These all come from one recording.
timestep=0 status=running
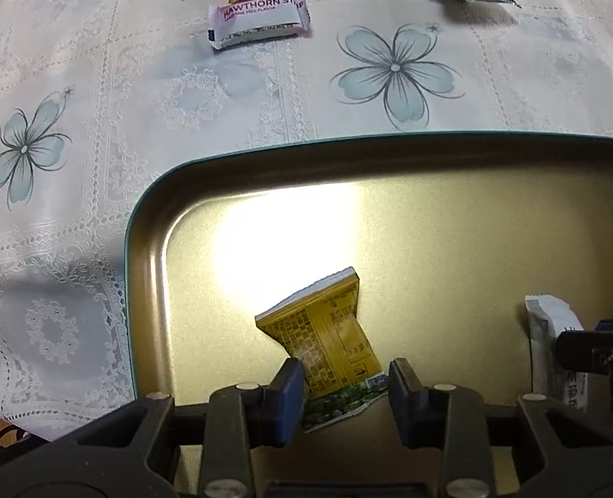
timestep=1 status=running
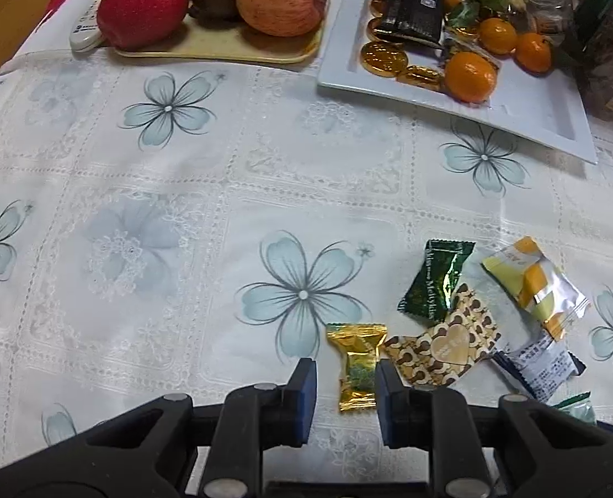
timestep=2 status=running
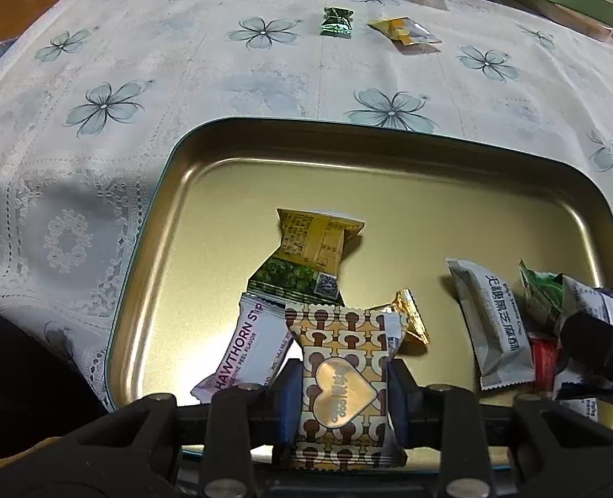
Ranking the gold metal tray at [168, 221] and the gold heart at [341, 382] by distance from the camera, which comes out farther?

the gold metal tray

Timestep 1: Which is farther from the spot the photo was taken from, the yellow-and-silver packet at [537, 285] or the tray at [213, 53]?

the tray

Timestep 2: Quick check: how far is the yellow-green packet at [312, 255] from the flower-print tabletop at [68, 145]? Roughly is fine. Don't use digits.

two hundred thirty-three millimetres

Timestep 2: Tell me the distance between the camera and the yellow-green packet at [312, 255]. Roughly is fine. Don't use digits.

two hundred fifteen millimetres

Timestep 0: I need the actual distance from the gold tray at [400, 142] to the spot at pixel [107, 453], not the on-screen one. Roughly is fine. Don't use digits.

one hundred seventy-five millimetres

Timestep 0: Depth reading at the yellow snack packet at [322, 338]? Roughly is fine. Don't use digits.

one hundred seventy-five millimetres

